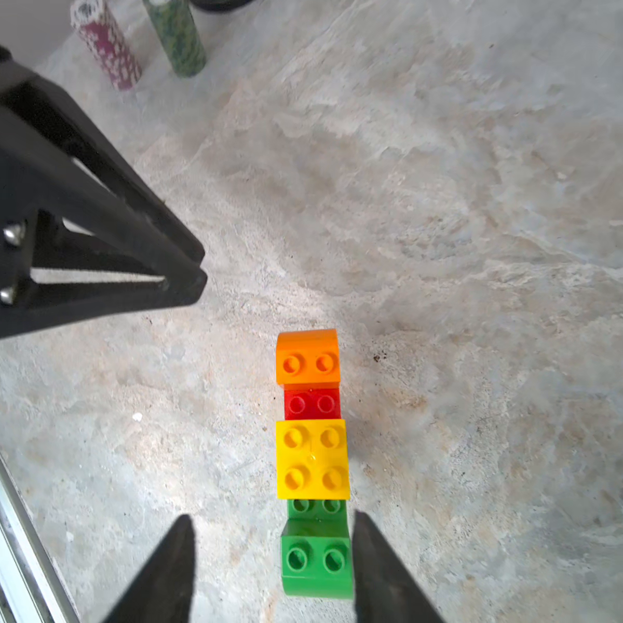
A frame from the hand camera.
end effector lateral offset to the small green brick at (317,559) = right by 0.02 meters
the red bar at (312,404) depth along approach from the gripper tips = 0.08 meters
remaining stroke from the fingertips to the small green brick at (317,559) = 0.03 meters
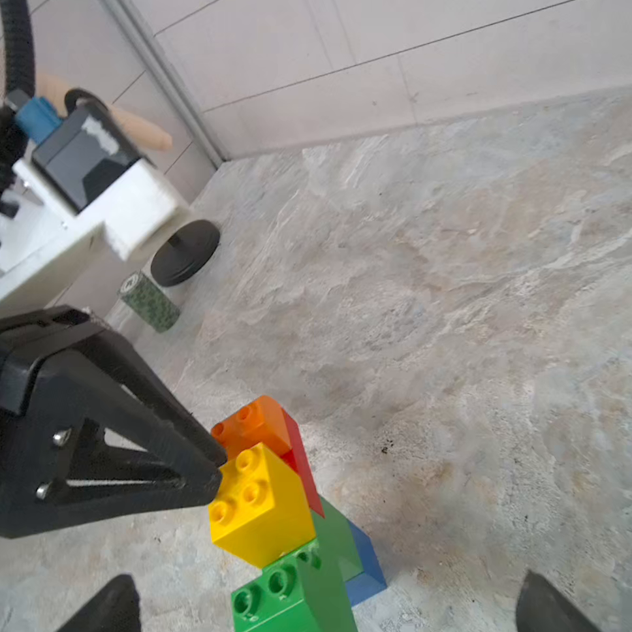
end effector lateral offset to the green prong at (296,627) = left by 0.01 meters
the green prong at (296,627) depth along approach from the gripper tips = 0.04 meters
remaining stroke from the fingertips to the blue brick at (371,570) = 0.12 meters
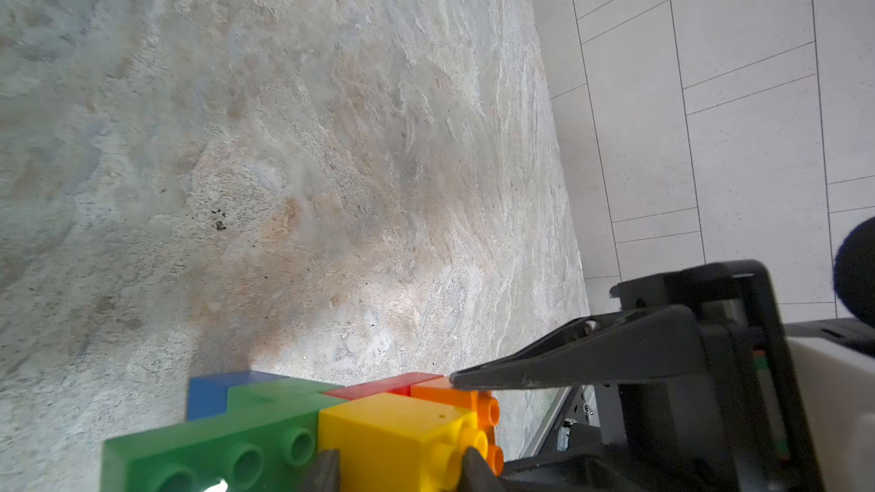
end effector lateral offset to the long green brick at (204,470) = left by 0.04 meters
